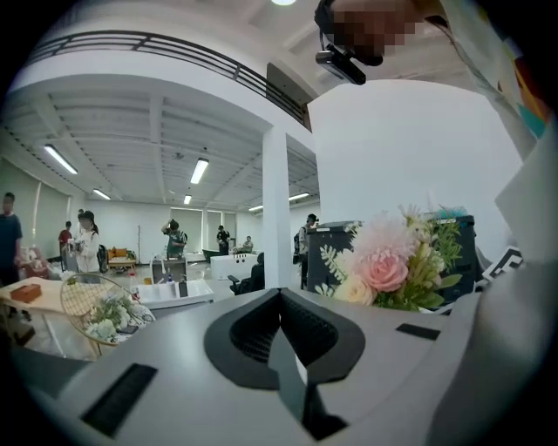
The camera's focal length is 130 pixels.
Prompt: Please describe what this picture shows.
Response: The picture shows a wide-angle view of a bright, white-walled indoor space with a gripper in the foreground, floral arrangements, tables, and several people in the background.

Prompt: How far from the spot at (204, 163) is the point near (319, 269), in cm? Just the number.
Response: 246

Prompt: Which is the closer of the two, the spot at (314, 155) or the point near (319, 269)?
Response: point near (319, 269)

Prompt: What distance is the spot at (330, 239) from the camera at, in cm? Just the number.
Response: 111

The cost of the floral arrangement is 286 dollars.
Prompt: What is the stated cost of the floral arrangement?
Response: The stated cost of the floral arrangement is 286 dollars.

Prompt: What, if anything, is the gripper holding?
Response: Nothing clearly visible.

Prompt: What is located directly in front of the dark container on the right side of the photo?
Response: An arrangement of pink and cream flowers with green leaves is in front of the dark container.

